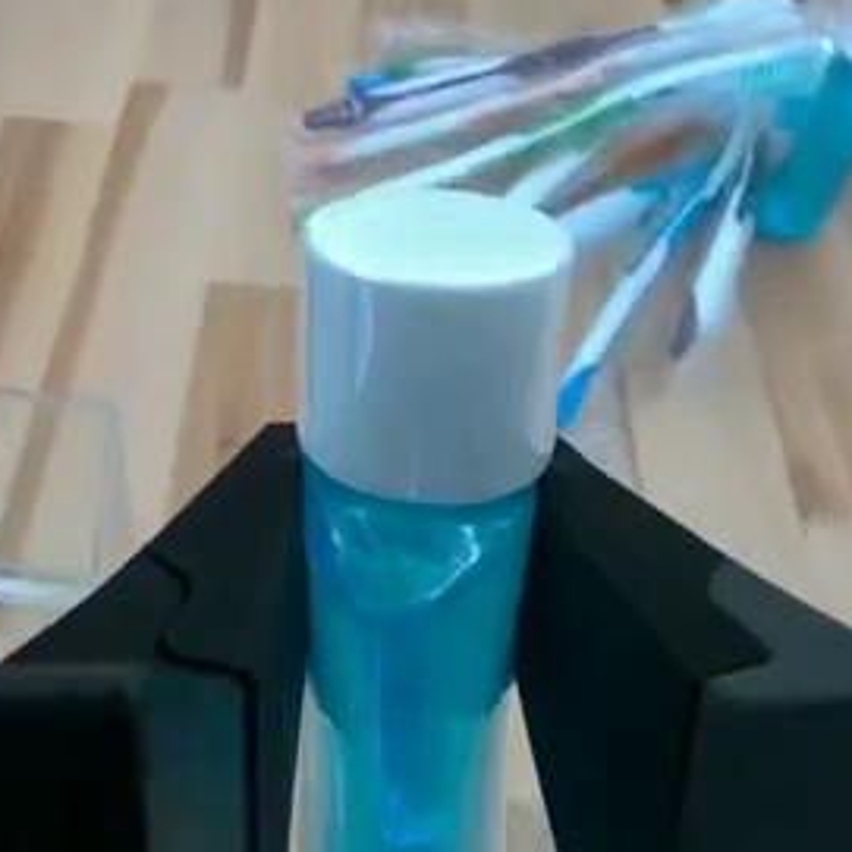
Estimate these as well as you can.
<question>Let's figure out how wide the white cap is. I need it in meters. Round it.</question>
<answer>Maybe 0.02 m.</answer>
